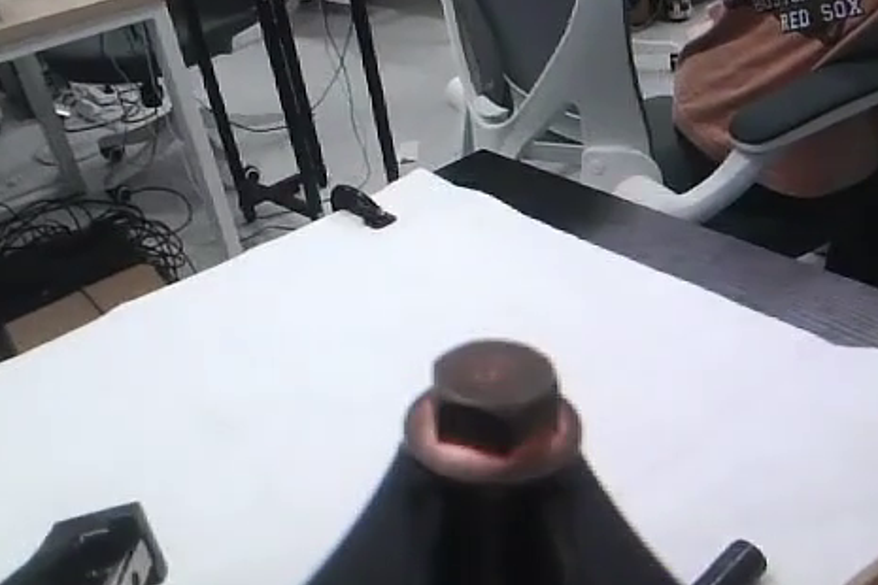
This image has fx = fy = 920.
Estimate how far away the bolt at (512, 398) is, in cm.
10.4
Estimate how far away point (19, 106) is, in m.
3.16
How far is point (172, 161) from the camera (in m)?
2.67
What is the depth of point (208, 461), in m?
0.53
